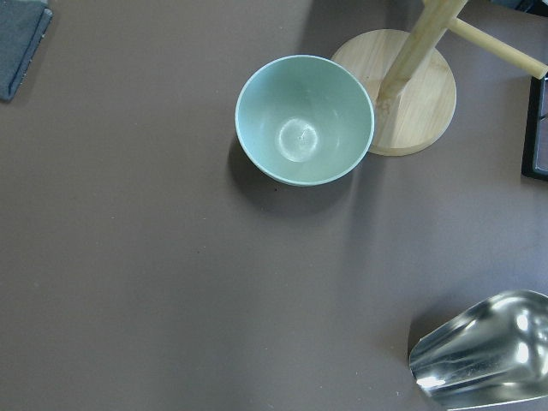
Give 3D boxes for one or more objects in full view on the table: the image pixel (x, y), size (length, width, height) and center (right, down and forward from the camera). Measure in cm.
light green bowl: [302, 120], [13.0, 12.4, 5.3], [3.0, -8.2, 41.0] cm

